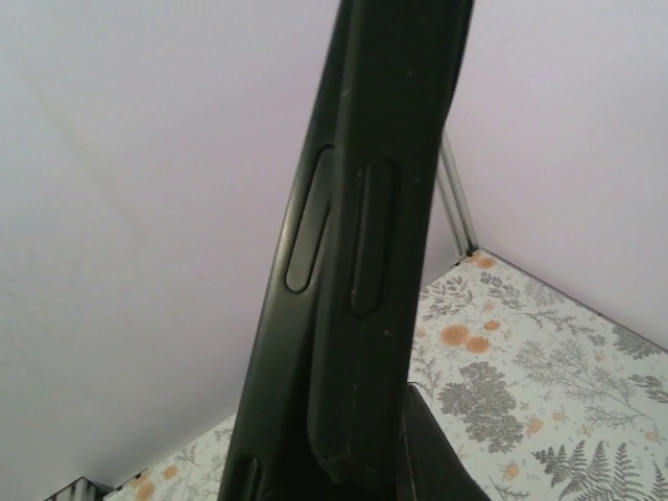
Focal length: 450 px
Give an estimate of the distance between the spot at pixel (143, 132) and the spot at pixel (99, 458). Measure in cm. Just the number.
=> 50.2
What's the spatial distance between the spot at pixel (49, 80) and the spot at pixel (120, 463), in cm? Just the number.
=> 56.4
Depth comparison between the spot at pixel (267, 130) and the spot at pixel (360, 194): which is farther?
=> spot at pixel (267, 130)
distance camera the spot at pixel (511, 160)
Measure in cm. Just the number.
=> 57.0
how far away is the spot at pixel (120, 463) from the camera in this shot
Measure in cm. Just the number.
=> 72.4
